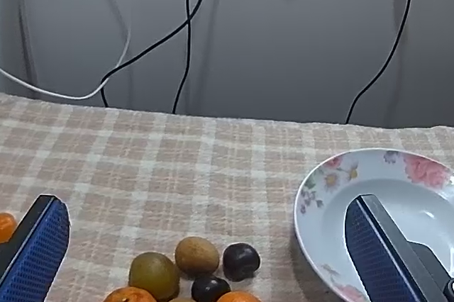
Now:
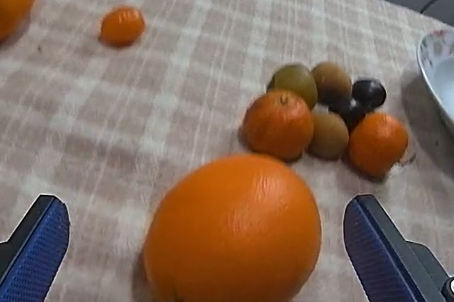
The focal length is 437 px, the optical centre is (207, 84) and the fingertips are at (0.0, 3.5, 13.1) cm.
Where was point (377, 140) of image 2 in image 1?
out of view
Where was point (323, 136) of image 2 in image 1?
out of view
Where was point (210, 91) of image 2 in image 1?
[76, 287]
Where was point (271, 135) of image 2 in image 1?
out of view
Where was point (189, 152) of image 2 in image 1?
out of view
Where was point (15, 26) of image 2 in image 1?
out of view
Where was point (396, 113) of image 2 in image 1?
[278, 268]
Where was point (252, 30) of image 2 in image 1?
[128, 208]
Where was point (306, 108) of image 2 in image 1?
[152, 301]
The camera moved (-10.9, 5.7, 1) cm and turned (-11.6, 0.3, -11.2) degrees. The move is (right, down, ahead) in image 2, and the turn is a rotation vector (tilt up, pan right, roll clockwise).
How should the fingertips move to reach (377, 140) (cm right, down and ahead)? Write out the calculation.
Match in image 1: out of view, so can't triangulate
Depth by eye: about 23.0 cm
Right of the camera: about 9.5 cm
Down from the camera: about 3.1 cm
From the fingertips = (right, down, depth) - fingertips = (9.5, 3.1, 23.0) - (0.0, 3.5, 13.1) = (9.5, -0.4, 9.9) cm
Would the fingertips close on that exact spot? no
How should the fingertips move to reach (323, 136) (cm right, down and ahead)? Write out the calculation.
Match in image 1: out of view, so can't triangulate
Depth by eye: about 24.3 cm
Right of the camera: about 6.7 cm
Down from the camera: about 3.0 cm
From the fingertips = (right, down, depth) - fingertips = (6.7, 3.0, 24.3) - (0.0, 3.5, 13.1) = (6.7, -0.5, 11.2) cm
Would the fingertips close on that exact spot? no
